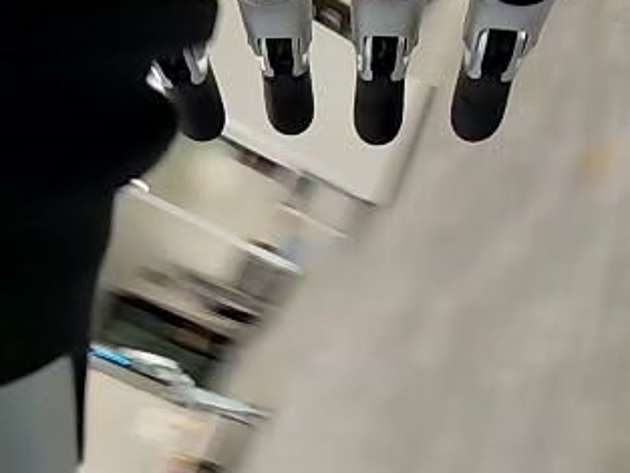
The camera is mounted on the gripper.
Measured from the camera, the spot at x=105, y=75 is 6 centimetres away.
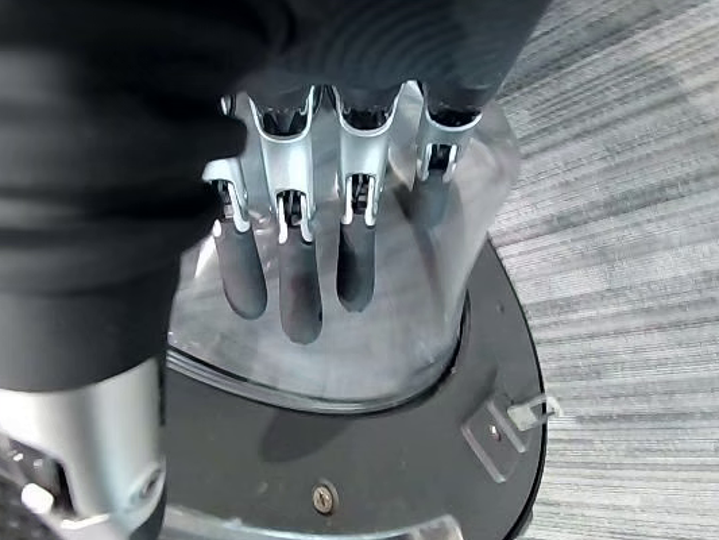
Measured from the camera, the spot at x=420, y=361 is 24 centimetres away.
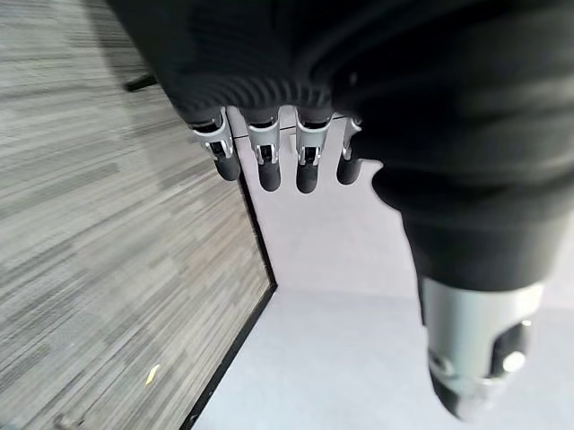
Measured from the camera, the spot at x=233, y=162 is 17 centimetres away.
